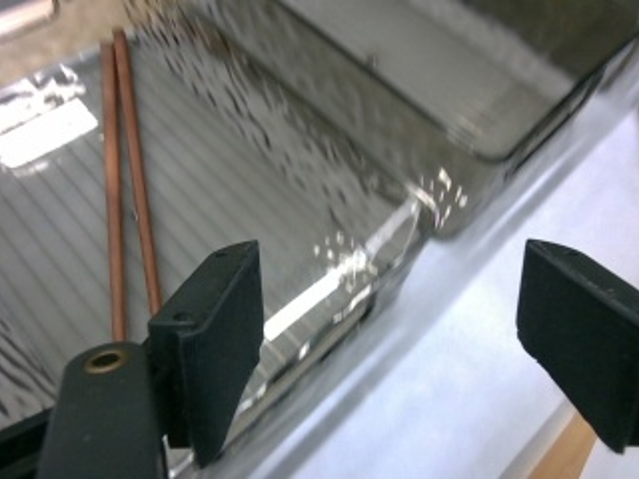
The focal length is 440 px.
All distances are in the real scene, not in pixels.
Prompt: What is the direct line distance between the spot at pixel (504, 18) and the spot at pixel (122, 242)?
Response: 28.5 cm

Prompt: Looking at this photo, what's the depth of the spot at pixel (66, 186)?
Response: 25.2 cm

Prompt: How far away does the spot at pixel (504, 18) sit from the point where this was shot?
Response: 29.2 cm

